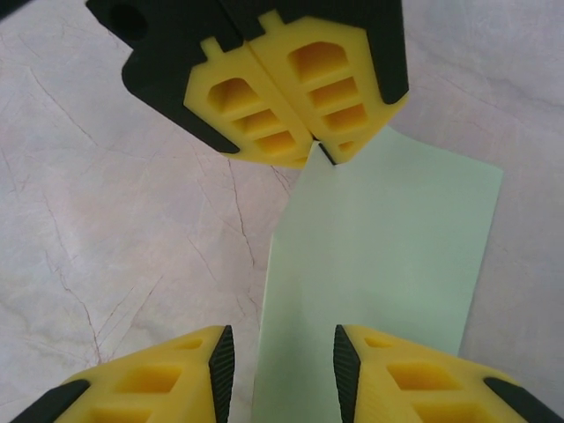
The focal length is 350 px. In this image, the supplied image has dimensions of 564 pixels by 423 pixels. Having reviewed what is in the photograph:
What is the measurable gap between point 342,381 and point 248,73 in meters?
0.072

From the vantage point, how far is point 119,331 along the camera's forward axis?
0.132m

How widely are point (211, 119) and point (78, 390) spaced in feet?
0.194

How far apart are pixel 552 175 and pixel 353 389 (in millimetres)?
130

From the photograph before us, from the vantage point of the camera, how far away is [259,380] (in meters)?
0.116

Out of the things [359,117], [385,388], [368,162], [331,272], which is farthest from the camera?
[368,162]

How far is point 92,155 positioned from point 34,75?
85mm

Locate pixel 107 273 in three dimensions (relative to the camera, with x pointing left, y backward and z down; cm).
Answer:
(7.1, -14.4, 2.5)

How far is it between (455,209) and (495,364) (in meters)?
0.058

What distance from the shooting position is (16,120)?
0.636ft

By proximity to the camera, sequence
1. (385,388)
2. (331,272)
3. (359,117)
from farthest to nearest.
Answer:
(331,272), (359,117), (385,388)

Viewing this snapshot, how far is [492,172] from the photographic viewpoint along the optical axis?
5.70 inches

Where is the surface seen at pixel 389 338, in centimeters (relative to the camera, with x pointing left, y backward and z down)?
(-2.5, -7.9, 2.9)

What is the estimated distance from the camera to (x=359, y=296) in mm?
128

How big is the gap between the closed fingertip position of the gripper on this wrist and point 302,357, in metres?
0.032

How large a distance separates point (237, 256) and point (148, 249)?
39mm

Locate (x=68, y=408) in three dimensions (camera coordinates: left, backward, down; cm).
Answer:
(3.4, -5.6, 3.2)

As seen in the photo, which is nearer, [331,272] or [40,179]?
[331,272]

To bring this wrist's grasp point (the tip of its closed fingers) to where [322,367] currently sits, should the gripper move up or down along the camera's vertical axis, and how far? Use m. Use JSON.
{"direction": "down", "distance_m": 0.018}

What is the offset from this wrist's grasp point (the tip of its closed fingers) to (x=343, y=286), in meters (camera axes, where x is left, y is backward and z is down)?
(-0.023, -0.037, -0.007)

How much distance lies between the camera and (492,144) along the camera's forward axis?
0.495 ft

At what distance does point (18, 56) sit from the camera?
0.221 m

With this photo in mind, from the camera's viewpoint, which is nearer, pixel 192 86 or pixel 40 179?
pixel 192 86

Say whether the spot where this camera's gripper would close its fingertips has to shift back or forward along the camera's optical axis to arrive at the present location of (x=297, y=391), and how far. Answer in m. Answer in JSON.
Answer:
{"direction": "forward", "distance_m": 0.023}

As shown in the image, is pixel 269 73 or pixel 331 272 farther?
pixel 331 272

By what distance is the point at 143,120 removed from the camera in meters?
0.182

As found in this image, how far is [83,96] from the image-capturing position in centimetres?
19.6
